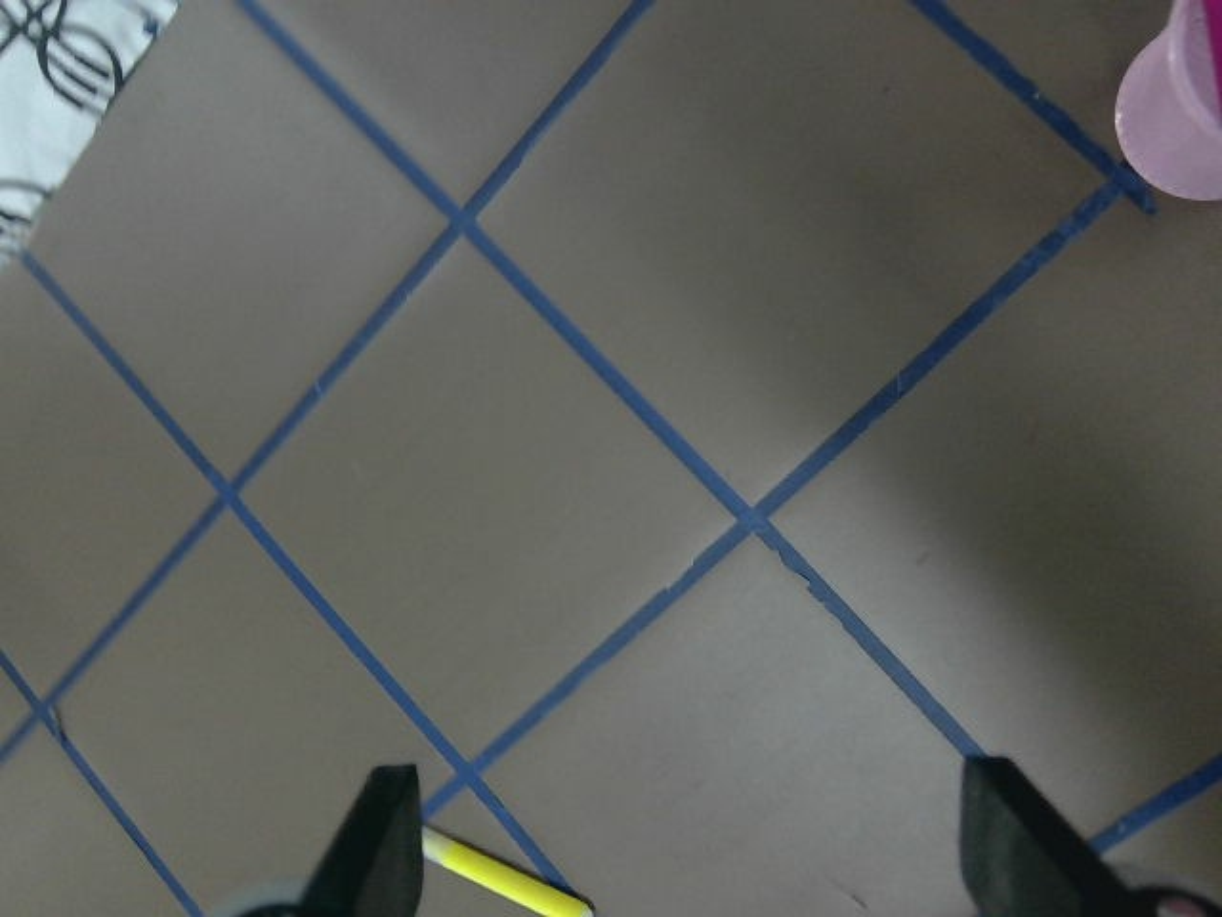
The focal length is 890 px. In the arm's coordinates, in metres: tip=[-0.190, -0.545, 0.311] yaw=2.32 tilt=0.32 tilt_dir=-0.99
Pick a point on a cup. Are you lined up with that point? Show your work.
Cup: at (1180, 111)
Going straight down, the gripper lands at: (837, 531)
Offset right in the picture ≈ 0.142 m
Offset up in the picture ≈ 0.183 m
Picture right, in the arm's axes = (cos(yaw), sin(yaw)) = (cos(2.32), sin(2.32)) = (-0.681, 0.732)
Picture up, in the arm's axes = (-sin(yaw), cos(yaw)) = (-0.732, -0.681)
Move = offset right × picture right + offset up × picture up = 0.142 × (-0.681, 0.732) + 0.183 × (-0.732, -0.681) = (-0.231, -0.021) m
Goal = tip + move = (-0.190, -0.545) + (-0.231, -0.021) = (-0.421, -0.566) m
Distance to move = √((-0.231)² + (-0.021)²) = 0.232 m
Lined up (within 0.02 m)? 0.232 ≥ 0.02, so no
